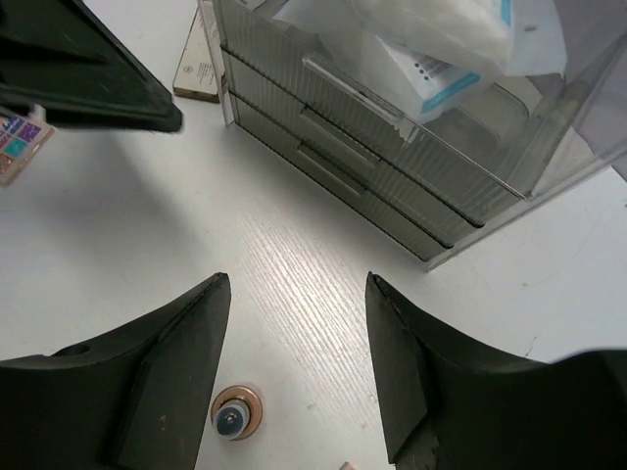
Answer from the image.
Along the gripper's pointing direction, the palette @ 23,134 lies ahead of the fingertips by 9.0 in.
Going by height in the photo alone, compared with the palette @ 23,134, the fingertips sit lower.
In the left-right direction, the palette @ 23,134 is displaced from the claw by 10.9 in to the left.
